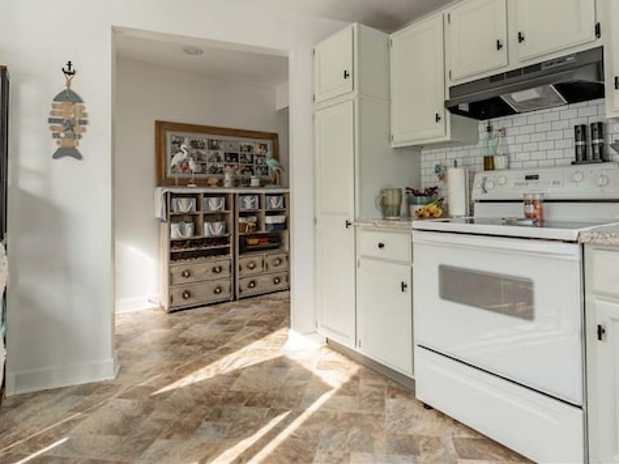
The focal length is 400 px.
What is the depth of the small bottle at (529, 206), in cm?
209.0
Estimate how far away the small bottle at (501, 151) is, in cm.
246.9
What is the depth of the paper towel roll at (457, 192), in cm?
255.1
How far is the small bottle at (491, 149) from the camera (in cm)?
253.7
